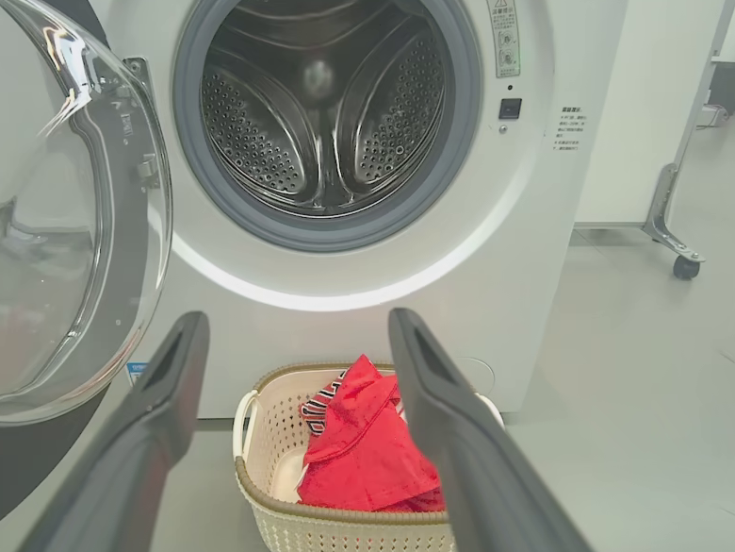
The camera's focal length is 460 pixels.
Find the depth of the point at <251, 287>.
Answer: 56.0 cm.
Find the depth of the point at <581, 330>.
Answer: 96.3 cm.
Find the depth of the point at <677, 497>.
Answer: 65.2 cm.
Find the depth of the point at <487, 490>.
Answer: 6.6 cm.
